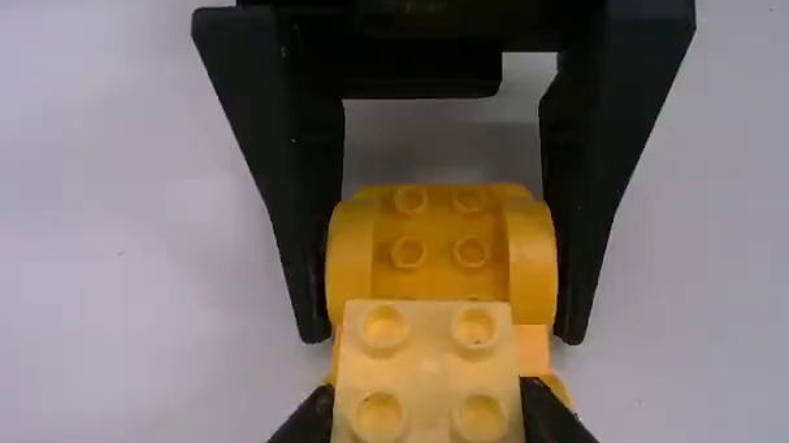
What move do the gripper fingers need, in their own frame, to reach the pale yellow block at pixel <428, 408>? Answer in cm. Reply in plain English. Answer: Looks like 0.0 centimetres to the left, 0.8 centimetres up and 0.7 centimetres back.
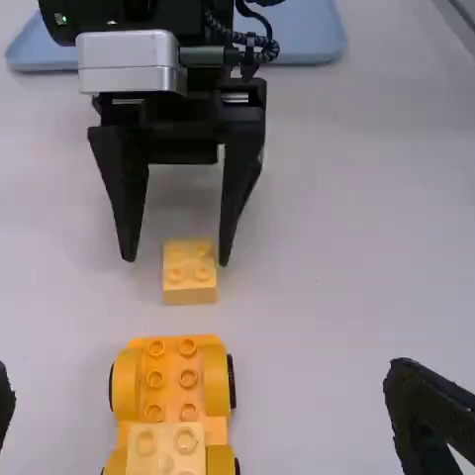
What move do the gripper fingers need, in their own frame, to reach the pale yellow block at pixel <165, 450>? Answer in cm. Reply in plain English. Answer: Looks like 1.3 centimetres to the left, 7.3 centimetres down and 3.3 centimetres forward.
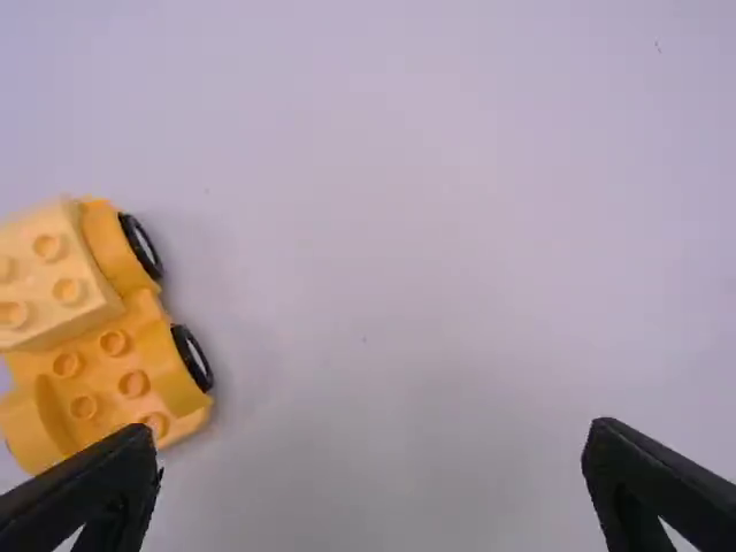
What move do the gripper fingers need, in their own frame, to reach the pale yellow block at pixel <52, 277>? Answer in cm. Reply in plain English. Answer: Looks like 10.2 centimetres to the left, 1.2 centimetres up and 5.8 centimetres forward.
